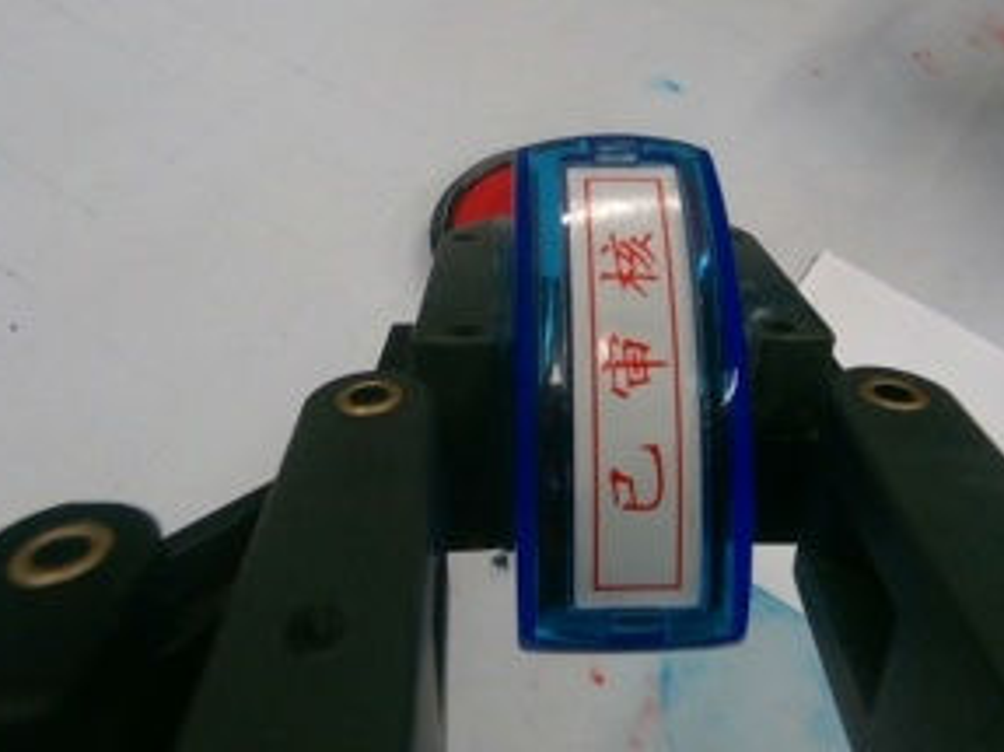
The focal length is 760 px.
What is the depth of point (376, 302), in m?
0.227
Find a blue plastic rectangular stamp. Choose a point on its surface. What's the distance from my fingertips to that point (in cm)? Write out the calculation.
Where the fingertips would meet: pixel (586, 300), depth ≈ 10.8 cm
Blue plastic rectangular stamp: pixel (631, 355), depth ≈ 8.3 cm
Ahead = object depth - fingertip depth = 8.3 - 10.8 = -2.5 cm
Right of the fingertips ≈ 0.4 cm
Down from the fingertips ≈ 0.7 cm
Total distance = sqrt(ahead^2 + right^2 + down^2) = sqrt((-2.5)^2 + 0.4^2 + 0.7^2) = 2.6 cm
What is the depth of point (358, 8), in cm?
30.4
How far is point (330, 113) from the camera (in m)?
0.270
